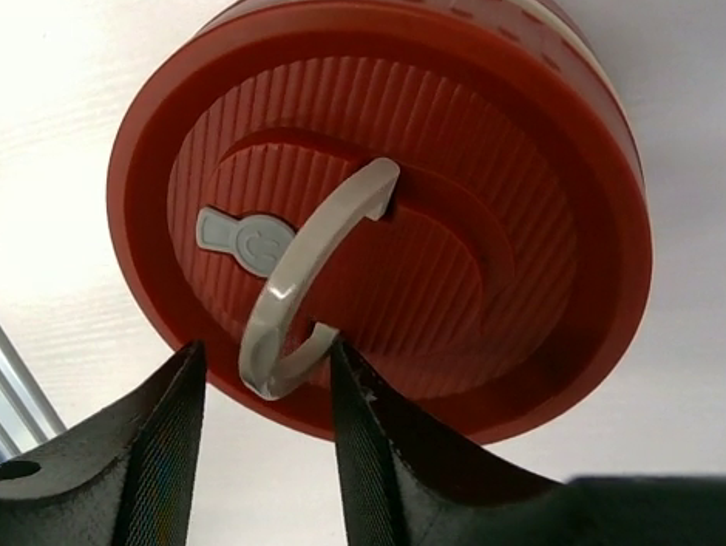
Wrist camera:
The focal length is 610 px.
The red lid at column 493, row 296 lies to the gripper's right.
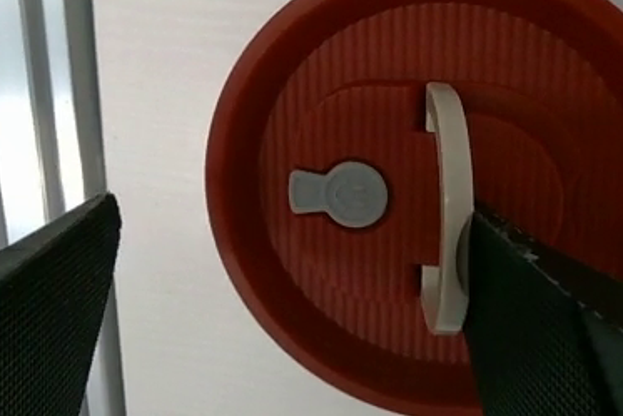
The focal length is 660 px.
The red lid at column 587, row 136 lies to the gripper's right.
